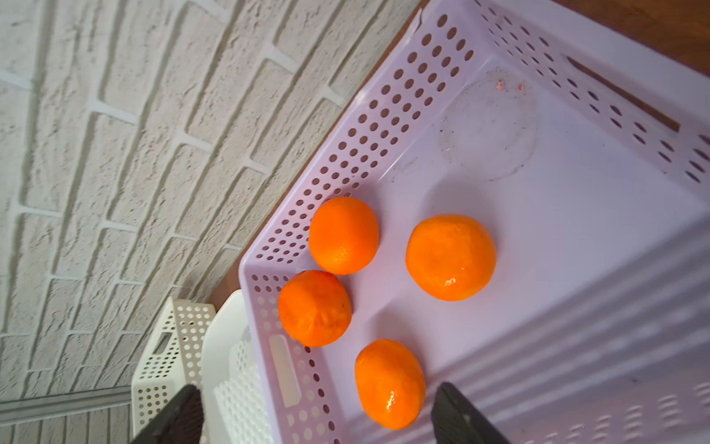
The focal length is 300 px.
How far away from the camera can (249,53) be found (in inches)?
12.60

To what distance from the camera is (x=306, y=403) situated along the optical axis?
29.5 centimetres

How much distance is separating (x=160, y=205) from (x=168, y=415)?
0.414 metres

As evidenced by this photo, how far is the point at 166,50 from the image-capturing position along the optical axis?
0.282 metres

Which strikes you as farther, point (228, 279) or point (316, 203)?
point (228, 279)

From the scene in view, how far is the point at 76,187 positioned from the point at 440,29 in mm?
431

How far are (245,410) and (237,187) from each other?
0.292 metres

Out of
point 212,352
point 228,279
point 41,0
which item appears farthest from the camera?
point 228,279

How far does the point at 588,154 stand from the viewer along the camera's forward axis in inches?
8.89

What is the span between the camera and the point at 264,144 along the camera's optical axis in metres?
0.409

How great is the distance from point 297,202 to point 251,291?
113 millimetres

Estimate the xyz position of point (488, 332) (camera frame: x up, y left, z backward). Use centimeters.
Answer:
(-7.9, -10.0, -24.4)

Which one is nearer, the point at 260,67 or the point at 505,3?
the point at 505,3

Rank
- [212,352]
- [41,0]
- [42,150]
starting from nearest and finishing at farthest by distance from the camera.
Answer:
[41,0]
[42,150]
[212,352]

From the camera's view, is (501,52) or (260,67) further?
(260,67)

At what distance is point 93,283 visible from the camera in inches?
17.99

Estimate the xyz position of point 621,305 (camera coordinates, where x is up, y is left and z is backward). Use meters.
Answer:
(-0.047, -0.157, -0.202)

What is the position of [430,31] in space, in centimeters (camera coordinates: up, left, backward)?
(13.6, -5.6, -24.4)

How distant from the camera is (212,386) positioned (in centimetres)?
40.0

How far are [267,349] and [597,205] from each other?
294 mm

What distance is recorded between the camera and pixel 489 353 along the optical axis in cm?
24.1

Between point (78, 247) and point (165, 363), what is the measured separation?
0.283 m

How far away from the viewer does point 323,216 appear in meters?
0.305
